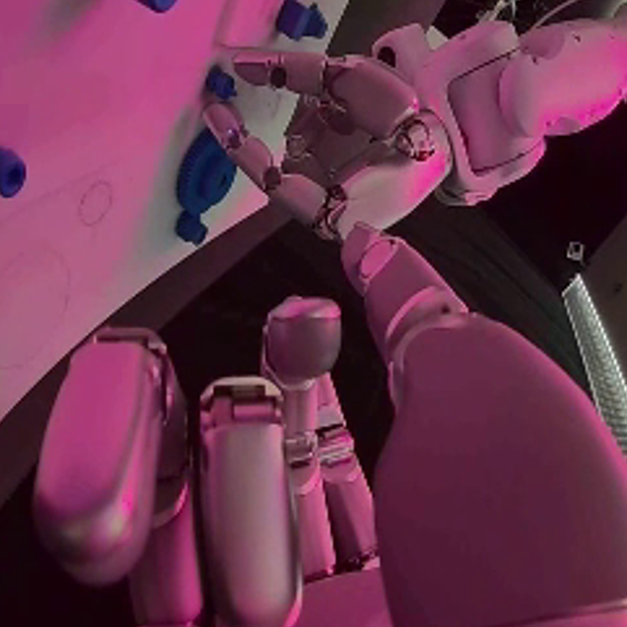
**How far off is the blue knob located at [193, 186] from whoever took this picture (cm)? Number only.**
25.8

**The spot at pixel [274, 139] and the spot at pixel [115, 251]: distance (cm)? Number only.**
19.3

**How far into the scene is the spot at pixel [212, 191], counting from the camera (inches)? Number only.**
10.7

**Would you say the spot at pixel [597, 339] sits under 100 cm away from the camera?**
Nope

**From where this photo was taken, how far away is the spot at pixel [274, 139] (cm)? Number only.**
35.8

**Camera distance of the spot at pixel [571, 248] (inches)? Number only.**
98.3

